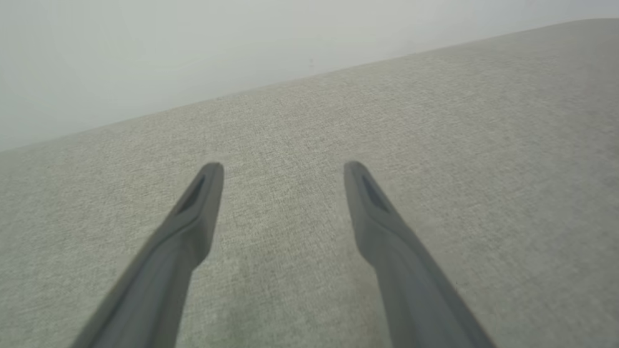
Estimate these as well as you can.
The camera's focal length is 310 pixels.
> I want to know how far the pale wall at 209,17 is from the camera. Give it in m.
0.426 meters
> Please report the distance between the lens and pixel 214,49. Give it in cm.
45.5 centimeters
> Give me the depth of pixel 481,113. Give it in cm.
23.6 centimeters
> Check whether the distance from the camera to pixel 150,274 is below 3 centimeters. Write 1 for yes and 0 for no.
0
